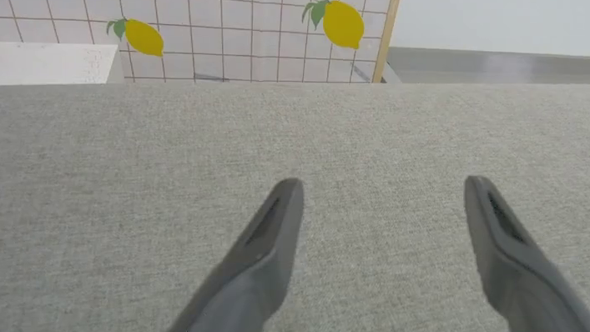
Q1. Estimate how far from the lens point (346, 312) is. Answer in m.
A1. Approx. 0.148 meters

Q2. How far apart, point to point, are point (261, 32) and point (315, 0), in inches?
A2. Approx. 3.9 inches

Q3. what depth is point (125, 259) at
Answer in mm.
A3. Approx. 159 millimeters

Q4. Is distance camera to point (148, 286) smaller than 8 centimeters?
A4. No

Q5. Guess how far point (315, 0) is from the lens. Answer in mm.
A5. Approx. 648 millimeters

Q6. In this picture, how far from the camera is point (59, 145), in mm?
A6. Approx. 203 millimeters

